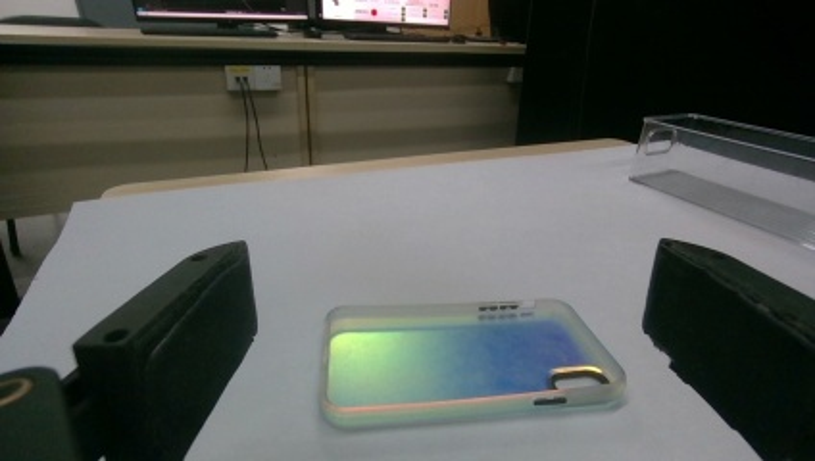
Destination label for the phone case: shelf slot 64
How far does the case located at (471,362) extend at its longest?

6.2 inches.

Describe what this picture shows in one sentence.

An iridescent phone case lies on a white-covered table between two dark gripper fingers, with a clear plastic container to the right and a desk with computer screens behind.

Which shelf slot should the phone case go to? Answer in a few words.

Shelf slot 64

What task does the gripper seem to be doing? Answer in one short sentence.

The gripper seems to be about to pick up a phone case from the table.

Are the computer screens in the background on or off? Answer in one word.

On

